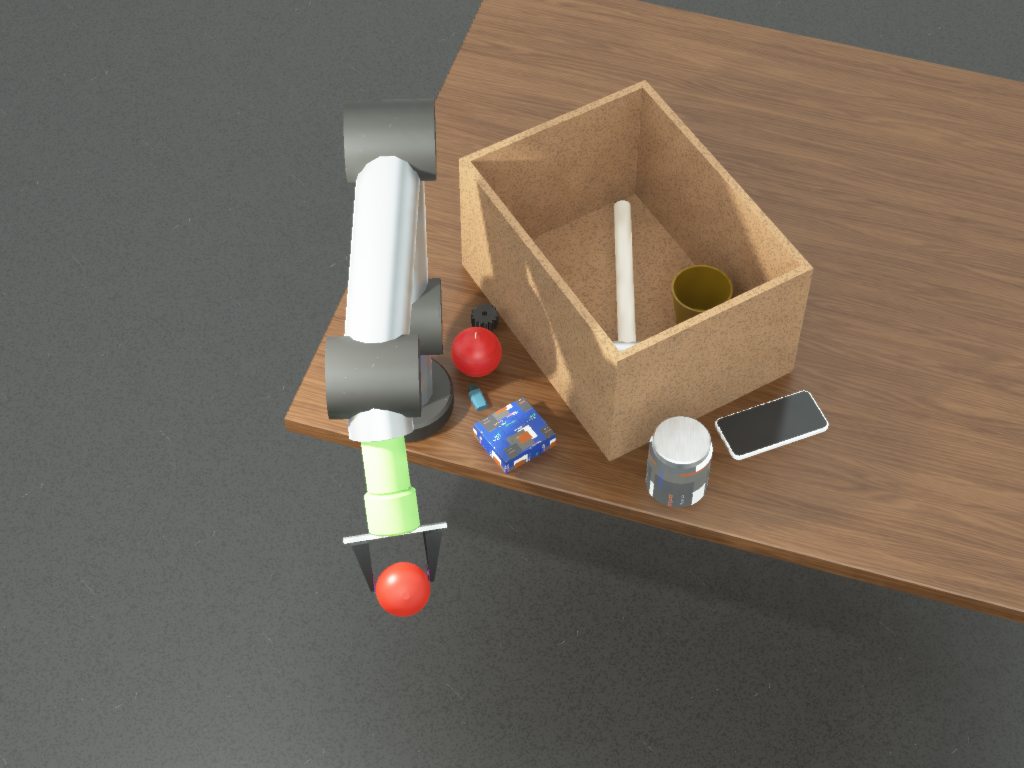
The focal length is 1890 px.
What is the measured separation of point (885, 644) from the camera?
3088mm

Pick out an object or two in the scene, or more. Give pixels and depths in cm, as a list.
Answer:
- cup (699, 291): 265.5 cm
- jar (679, 461): 240.3 cm

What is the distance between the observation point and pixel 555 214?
9.015 ft

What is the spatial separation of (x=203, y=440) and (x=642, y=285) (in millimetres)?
988

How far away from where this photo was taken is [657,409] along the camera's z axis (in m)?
2.50

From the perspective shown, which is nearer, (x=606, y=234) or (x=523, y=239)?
(x=523, y=239)

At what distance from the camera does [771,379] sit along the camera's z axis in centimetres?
260.5

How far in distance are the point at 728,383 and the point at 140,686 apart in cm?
112.7

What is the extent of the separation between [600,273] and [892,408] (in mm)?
458

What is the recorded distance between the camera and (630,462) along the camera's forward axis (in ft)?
8.29

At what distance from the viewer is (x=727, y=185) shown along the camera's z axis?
253.6 cm

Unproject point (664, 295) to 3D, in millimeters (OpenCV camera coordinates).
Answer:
(217, -126, 2697)

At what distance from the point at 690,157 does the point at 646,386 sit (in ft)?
1.19

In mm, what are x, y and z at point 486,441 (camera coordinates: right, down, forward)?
(-34, 77, 2520)

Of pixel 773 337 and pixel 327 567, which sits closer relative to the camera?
pixel 773 337

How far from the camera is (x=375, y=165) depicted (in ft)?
7.43

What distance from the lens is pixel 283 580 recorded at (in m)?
3.16

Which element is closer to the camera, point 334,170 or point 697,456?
point 697,456
